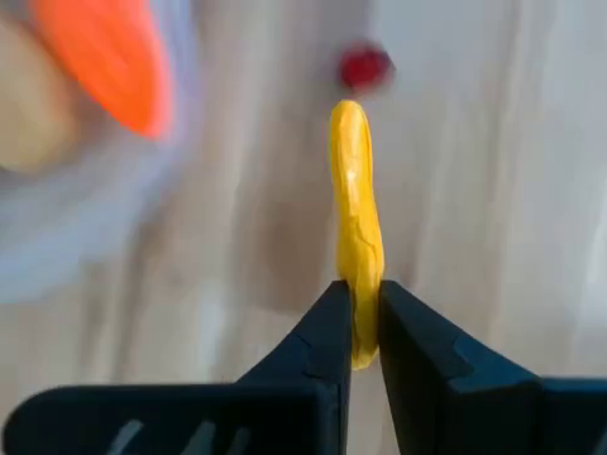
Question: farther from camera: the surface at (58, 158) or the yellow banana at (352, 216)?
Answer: the surface at (58, 158)

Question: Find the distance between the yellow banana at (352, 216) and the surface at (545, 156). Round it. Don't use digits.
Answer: six inches

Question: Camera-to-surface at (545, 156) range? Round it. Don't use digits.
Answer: eight inches

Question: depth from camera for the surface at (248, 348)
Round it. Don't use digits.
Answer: seven inches

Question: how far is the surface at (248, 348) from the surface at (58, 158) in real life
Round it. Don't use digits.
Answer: four inches

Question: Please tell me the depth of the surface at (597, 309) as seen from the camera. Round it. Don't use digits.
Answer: eight inches

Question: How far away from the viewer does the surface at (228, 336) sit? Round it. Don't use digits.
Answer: seven inches

